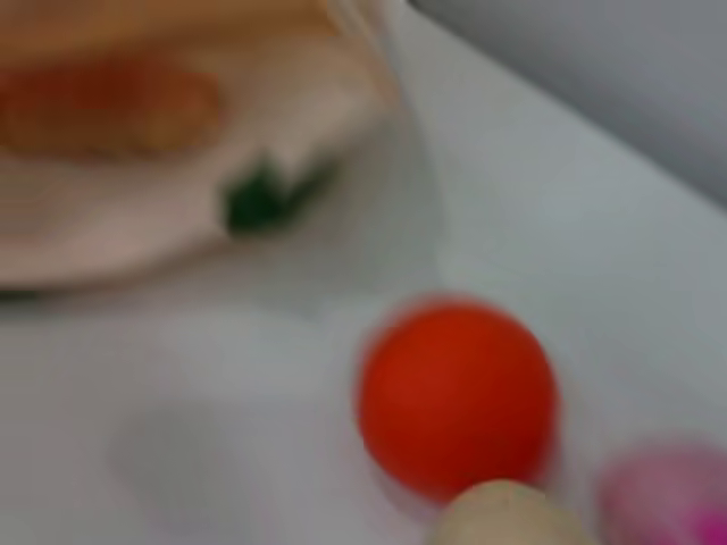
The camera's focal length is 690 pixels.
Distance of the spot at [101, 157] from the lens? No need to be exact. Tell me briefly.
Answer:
Looking through the camera, the spot at [101, 157] is about 358 millimeters away.
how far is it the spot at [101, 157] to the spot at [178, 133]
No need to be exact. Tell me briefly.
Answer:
The spot at [178, 133] lies at a distance from the spot at [101, 157] of about 43 millimeters.
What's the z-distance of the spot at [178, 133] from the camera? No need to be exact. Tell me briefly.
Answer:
The camera sees the spot at [178, 133] at a depth of 354 millimeters.
